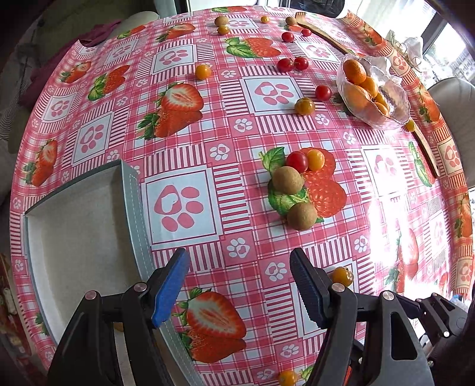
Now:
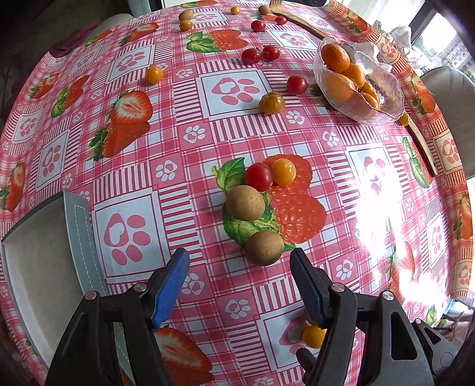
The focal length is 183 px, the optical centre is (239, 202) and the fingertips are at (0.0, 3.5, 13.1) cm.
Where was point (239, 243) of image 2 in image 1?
[280, 213]
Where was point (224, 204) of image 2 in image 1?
[269, 181]
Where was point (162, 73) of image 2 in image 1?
[210, 71]
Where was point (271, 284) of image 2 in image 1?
[304, 250]
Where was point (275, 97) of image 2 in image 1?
[308, 102]
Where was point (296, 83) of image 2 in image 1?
[322, 91]
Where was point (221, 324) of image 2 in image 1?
[261, 287]
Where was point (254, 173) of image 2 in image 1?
[294, 159]
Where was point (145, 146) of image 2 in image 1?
[199, 130]
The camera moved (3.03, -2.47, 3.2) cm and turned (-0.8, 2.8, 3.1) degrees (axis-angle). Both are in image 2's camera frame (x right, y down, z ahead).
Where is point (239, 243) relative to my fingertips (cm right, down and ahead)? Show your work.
Match in image 1: (280, 213)
Lens distortion: small
Without the rotation = (280, 213) rotated by (0.8, -2.8, -3.1) degrees = (271, 208)
Disparity in y = 208 - 243 = -35 px
Pixels from centre = 208 - 202 = 6 px
Depth = (focal length · move down - pixels from centre · move ahead) / disparity = (183 · (-2.47) - 6 · 3.2) / (-35) = (-452.01 - 19.2) / (-35) = -471.21 / (-35) = 13.5 cm
Right of the camera = (x - centre x) · depth / focal length = (239 - 239) · 13.5 / 183 = 0.0 cm
Down from the camera = (y - centre y) · depth / focal length = (243 - 202) · 13.5 / 183 = 3.0 cm
From the fingertips = (right, down, depth) - fingertips = (0.0, 3.0, 13.5) - (0.0, 3.5, 13.1) = (0.0, -0.5, 0.4) cm
If I closed now, would that point be between the fingertips? maybe
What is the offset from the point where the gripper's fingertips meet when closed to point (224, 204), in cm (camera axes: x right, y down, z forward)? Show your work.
Match in image 1: (269, 181)
Lens distortion: small
Without the rotation = (269, 181) rotated by (0.8, -2.8, -3.1) degrees = (259, 177)
Disparity in x = 259 - 224 = 35 px
Pixels from centre = 259 - 239 = 20 px
Depth = (focal length · move right - pixels from centre · move ahead) / disparity = (183 · 3.03 - 20 · 3.2) / 35 = (554.49 - 64) / 35 = 490.49 / 35 = 14.0 cm
Right of the camera = (x - centre x) · depth / focal length = (224 - 239) · 14.0 / 183 = -1.1 cm
Down from the camera = (y - centre y) · depth / focal length = (204 - 202) · 14.0 / 183 = 0.2 cm
From the fingertips = (right, down, depth) - fingertips = (-1.1, 0.2, 14.0) - (0.0, 3.5, 13.1) = (-1.1, -3.3, 0.9) cm
If I closed now, would that point be between the fingertips? no
